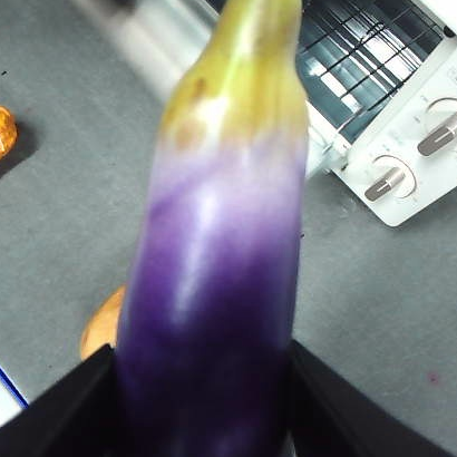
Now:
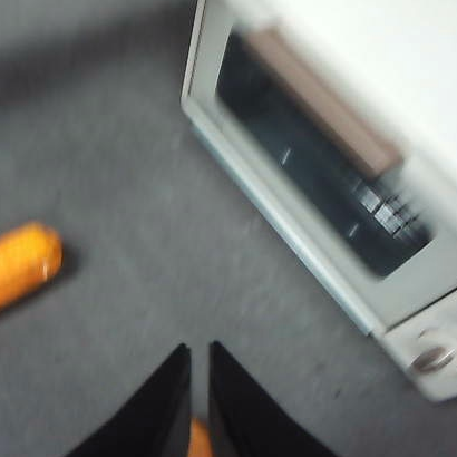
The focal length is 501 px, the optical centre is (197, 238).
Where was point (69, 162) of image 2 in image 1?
[10, 36]
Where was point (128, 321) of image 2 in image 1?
[95, 189]
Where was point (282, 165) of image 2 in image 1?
hidden
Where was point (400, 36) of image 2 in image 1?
out of view
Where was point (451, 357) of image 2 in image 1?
[403, 175]
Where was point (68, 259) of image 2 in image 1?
[25, 134]
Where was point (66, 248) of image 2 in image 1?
[21, 124]
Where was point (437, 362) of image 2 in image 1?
[390, 183]
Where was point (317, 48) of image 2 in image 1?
out of view
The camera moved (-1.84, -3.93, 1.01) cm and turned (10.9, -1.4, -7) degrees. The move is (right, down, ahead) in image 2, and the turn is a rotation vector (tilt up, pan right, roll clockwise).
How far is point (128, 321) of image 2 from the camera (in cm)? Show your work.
Match in image 1: (95, 189)
Lens distortion: small
Without the rotation = (95, 189) rotated by (-10.9, 1.4, 7) degrees = (109, 273)
Disparity in y = 273 - 321 = -48 px
Pixels from centre = 273 - 238 = 35 px
Depth = (focal length * move down - pixels from centre * move ahead) / disparity = (501 * (-3.93) - 35 * 1.01) / (-48) = (-1968.93 - 35.35) / (-48) = -2004.28 / (-48) = 41.8 cm
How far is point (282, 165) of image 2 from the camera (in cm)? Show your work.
Match in image 1: hidden, so can't triangulate
Estimated depth ≈ 43.1 cm
